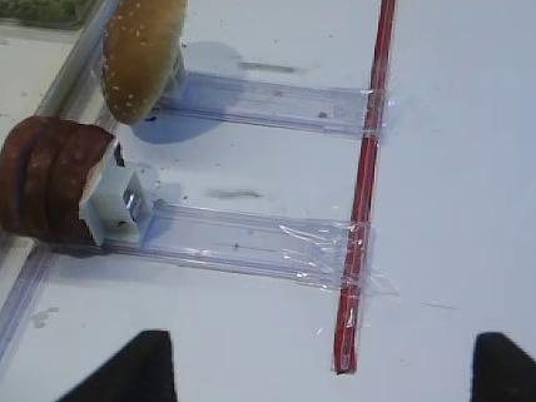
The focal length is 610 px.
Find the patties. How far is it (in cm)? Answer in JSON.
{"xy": [45, 177], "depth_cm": 29.1}
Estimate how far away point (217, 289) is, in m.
0.321
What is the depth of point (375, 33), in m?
0.448
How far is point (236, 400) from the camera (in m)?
0.287
